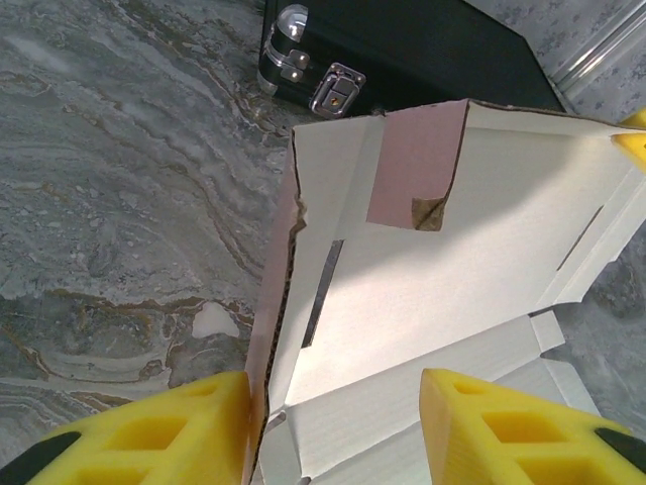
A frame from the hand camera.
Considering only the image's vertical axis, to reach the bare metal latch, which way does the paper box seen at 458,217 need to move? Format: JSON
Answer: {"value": "up"}
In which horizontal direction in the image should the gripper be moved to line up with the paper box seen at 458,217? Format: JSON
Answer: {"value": "right"}
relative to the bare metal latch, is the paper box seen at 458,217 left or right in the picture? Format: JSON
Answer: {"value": "right"}
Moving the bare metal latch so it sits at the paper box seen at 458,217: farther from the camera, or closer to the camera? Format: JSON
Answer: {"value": "closer"}
